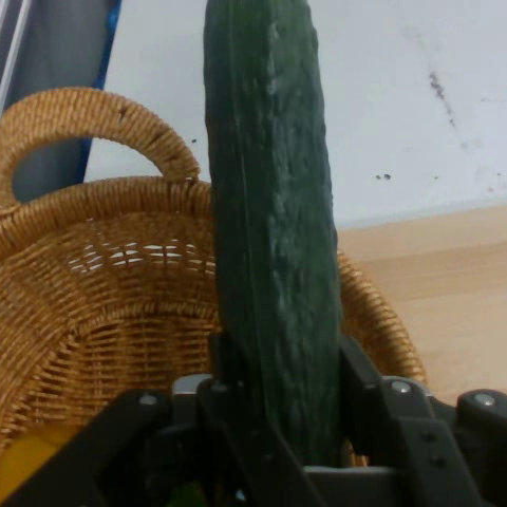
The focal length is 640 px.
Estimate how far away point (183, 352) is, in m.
0.335
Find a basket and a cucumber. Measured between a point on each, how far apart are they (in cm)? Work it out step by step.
Basket: at (81, 117), depth ≈ 27.3 cm
Cucumber: at (273, 233), depth ≈ 15.1 cm
Difference in the image plane ≈ 8.3 cm
Depth difference = 27.3 − 15.1 = 12.2 cm
Straight-line distance = √(difference in the image plane² + depth difference²) = √(8.3² + 12.2²) = 14.8 cm
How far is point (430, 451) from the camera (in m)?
0.104
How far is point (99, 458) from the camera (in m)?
0.111
